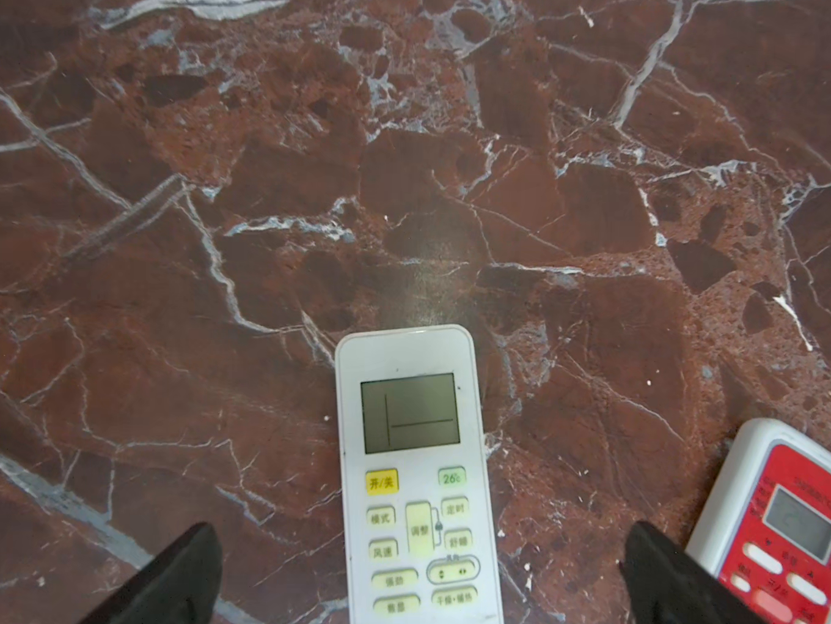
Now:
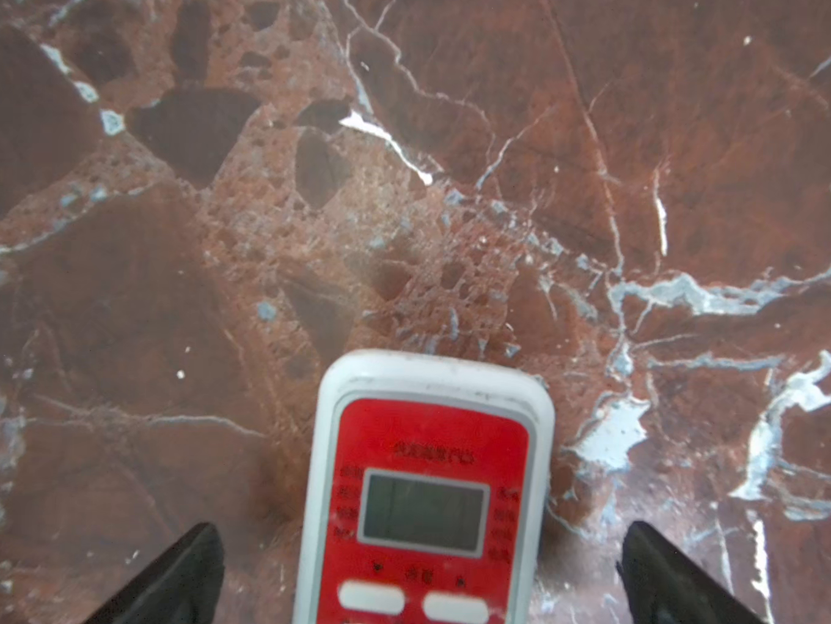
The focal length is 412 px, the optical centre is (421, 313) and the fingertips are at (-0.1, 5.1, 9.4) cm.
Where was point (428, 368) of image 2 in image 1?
[816, 447]
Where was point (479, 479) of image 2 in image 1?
out of view
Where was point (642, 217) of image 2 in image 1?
out of view
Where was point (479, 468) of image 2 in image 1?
out of view
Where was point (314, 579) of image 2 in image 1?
[732, 532]
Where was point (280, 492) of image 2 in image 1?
[680, 477]
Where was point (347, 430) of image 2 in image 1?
[772, 458]
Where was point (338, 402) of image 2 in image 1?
[773, 441]
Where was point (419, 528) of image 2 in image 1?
[796, 532]
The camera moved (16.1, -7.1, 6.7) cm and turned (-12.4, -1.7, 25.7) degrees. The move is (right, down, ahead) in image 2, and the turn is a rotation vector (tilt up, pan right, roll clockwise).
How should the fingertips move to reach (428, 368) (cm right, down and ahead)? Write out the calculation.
Same point in image 1: (816, 447)
Lens distortion: small
With the camera's turn undone = (816, 447) rotated by (12.4, 1.7, -25.7) degrees = (840, 169)
Shift in x = 840 − 428 = 412 px
Pixels from centre = 840 − 421 = 419 px
Depth = (focal length × move right − pixels from centre × move ahead) / shift = (412 × 16.1 − 419 × 6.7) / 412 = (6633.2 − 2807.3) / 412 = 3825.9 / 412 = 9.3 cm
Right of the camera = (x − centre x) × depth / focal length = (428 − 421) × 9.3 / 412 = 0.2 cm
Down from the camera = (y − centre y) × depth / focal length = (368 − 313) × 9.3 / 412 = 1.2 cm
From the fingertips = (right, down, depth) − fingertips = (0.2, 1.2, 9.3) − (-0.1, 5.1, 9.4) = (0.3, -3.9, -0.1) cm
Between the fingers? no
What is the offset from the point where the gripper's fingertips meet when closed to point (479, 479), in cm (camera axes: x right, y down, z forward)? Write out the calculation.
Same point in image 1: out of view, so can't triangulate
Depth ≈ 9.3 cm
Right of the camera ≈ 1.3 cm
Down from the camera ≈ 3.5 cm
From the fingertips = (right, down, depth) − fingertips = (1.3, 3.5, 9.3) − (-0.1, 5.1, 9.4) = (1.4, -1.6, -0.1) cm
Between the fingers? maybe
